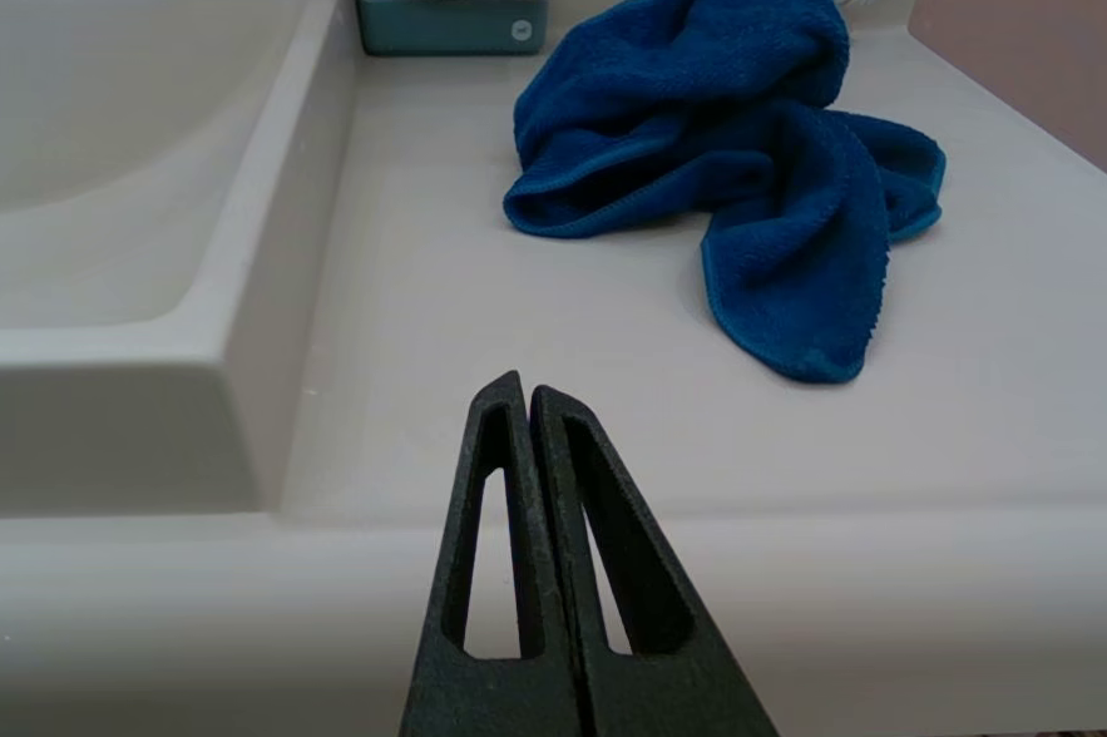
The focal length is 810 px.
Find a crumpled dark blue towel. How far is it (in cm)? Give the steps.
Location: (736, 149)
Endpoints: (558, 44), (911, 238)
Span in pixels = sqrt((911 - 558)**2 + (238 - 44)**2) = 403 px
True span ~ 17.6 cm
Distance = focal length * true span / span in pixels = 810 * 17.6 / 403 = 35.4 cm
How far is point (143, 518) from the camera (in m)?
0.229
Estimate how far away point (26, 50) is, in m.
0.435
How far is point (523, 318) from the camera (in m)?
0.306
